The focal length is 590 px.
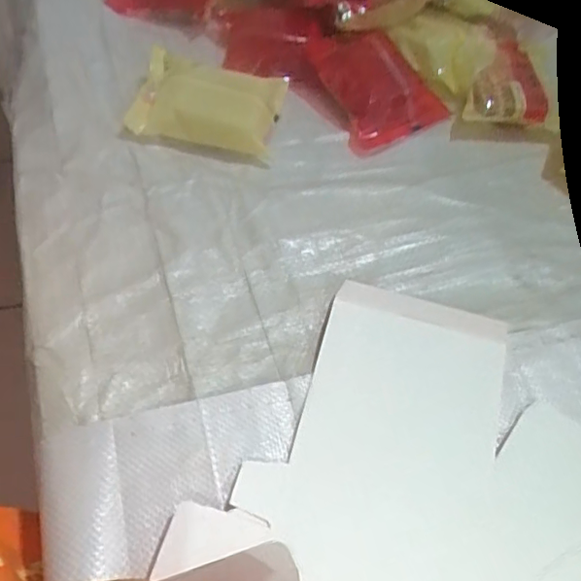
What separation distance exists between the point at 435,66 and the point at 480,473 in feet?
1.241

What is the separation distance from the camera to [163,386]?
1.294 ft

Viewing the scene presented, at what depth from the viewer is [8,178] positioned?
4.170ft

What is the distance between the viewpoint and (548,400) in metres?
0.404

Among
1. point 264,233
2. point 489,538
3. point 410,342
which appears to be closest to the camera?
point 489,538

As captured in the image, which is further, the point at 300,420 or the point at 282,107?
the point at 282,107

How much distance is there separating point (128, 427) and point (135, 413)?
0.010 m

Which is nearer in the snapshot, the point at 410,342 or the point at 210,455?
the point at 210,455

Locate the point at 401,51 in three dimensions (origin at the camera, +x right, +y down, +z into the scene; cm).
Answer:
(10.4, -22.3, 54.8)

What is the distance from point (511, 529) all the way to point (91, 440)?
264 millimetres

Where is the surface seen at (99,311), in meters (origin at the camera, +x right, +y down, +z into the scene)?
(-0.137, 0.015, 0.420)

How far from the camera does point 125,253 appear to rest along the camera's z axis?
1.466 feet

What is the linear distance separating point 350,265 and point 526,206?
6.64 inches

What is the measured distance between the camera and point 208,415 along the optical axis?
1.248 feet

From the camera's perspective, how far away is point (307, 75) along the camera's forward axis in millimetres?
530

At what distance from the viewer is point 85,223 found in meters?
0.459

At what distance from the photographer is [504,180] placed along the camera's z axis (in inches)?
20.06

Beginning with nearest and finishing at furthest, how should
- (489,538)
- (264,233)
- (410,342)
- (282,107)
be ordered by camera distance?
(489,538)
(410,342)
(264,233)
(282,107)

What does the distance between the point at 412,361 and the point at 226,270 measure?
153 millimetres

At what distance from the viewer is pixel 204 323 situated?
420 mm

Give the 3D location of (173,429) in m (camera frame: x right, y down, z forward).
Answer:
(-0.075, 0.089, 0.374)

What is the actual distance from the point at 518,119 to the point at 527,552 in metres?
0.365

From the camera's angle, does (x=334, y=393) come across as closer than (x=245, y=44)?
Yes
